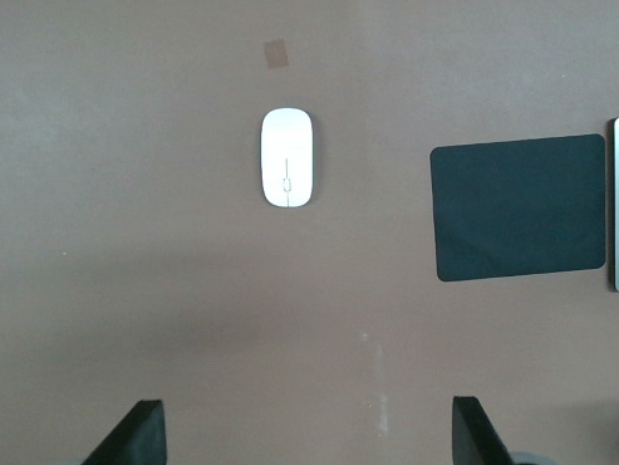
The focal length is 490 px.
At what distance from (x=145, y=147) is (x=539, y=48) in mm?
469

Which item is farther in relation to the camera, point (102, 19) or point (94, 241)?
point (94, 241)

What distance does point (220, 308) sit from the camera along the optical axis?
60.5 centimetres

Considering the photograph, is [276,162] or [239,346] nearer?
[276,162]

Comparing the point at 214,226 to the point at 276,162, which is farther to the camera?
the point at 214,226

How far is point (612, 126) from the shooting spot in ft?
1.779

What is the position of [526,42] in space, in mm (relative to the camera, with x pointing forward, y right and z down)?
(533, 248, -217)

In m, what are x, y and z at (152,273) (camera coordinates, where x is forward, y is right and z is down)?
(0.602, -0.189, 0.049)

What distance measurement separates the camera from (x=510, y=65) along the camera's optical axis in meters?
0.539

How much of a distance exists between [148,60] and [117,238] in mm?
210

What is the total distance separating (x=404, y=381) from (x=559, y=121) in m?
0.366

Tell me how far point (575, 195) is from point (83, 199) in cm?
58.5

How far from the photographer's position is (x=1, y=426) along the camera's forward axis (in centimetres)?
64.5

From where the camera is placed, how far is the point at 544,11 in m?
0.527

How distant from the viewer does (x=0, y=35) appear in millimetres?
564

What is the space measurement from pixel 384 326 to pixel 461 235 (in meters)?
0.145

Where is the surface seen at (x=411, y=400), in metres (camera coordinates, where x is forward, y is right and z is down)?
(0.612, 0.129, 0.212)

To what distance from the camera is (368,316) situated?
597 mm

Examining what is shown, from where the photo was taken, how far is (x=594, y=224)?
562 millimetres

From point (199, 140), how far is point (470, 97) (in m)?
0.318

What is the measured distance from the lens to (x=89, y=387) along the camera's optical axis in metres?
0.630
